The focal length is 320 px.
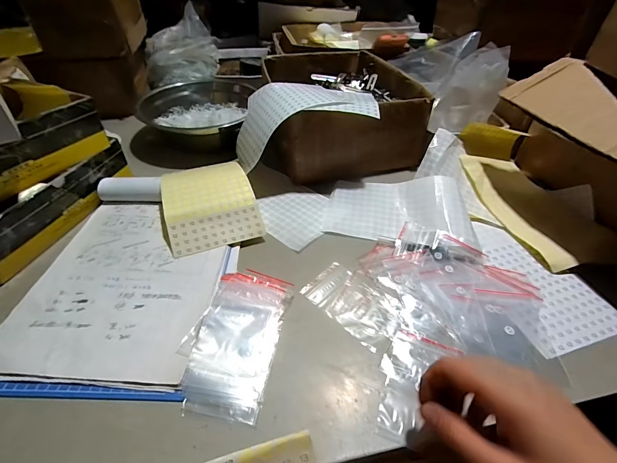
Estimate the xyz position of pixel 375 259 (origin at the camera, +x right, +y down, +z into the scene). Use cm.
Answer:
(8.8, 3.7, 42.8)

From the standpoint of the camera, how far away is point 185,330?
0.340 metres

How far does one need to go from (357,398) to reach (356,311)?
95mm

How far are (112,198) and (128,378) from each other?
0.297m

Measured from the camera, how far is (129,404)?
0.291 metres

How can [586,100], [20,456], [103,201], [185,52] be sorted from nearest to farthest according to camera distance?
[20,456]
[586,100]
[103,201]
[185,52]

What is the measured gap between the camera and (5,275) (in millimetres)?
384

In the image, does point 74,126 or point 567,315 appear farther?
point 74,126

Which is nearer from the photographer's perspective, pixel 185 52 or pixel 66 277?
pixel 66 277

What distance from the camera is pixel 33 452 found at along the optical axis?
0.260 meters

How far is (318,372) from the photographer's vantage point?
31.9 centimetres

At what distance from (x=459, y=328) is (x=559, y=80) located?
381 mm

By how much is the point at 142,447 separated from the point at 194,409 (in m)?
0.046

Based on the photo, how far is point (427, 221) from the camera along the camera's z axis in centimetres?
46.5

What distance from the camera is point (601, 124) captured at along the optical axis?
39.1cm

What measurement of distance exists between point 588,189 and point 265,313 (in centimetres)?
50.8

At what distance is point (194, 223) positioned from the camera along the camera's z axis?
1.433 feet

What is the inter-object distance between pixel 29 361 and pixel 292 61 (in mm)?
673

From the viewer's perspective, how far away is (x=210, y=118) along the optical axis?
0.608m

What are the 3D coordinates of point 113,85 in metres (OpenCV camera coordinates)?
(-0.441, -0.329, 0.733)

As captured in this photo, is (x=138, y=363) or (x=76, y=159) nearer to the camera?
(x=138, y=363)

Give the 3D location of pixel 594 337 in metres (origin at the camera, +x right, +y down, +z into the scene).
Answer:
(0.312, 0.116, 0.355)

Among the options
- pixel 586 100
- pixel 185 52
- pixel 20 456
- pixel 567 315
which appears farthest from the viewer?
pixel 185 52
